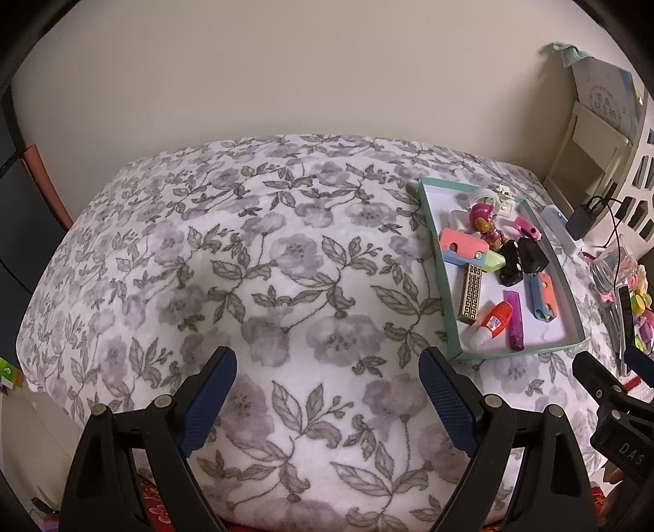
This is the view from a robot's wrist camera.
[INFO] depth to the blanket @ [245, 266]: 31 cm.
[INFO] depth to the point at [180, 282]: 30 cm.
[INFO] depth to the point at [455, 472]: 17 cm.
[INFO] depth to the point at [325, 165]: 43 cm.
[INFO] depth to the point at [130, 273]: 31 cm.
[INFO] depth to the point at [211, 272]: 31 cm.
